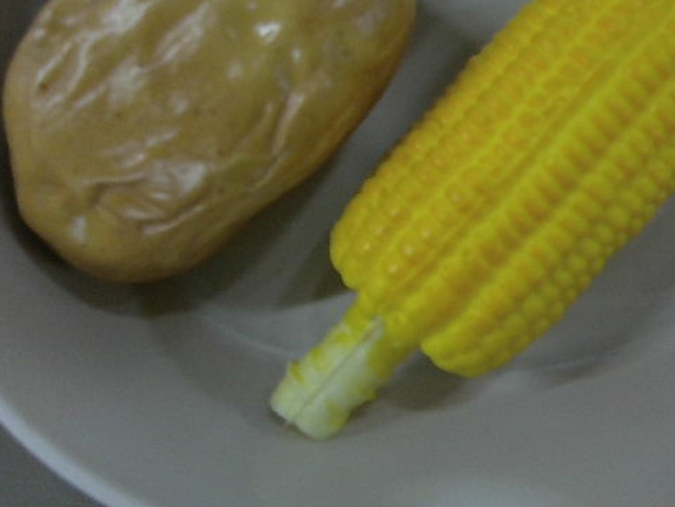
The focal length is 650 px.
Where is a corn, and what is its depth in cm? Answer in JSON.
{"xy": [575, 123], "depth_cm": 12.5}
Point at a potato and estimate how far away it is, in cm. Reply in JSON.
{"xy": [187, 80], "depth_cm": 12.1}
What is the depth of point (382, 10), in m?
0.130
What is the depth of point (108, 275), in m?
0.132
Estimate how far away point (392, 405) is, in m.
0.142
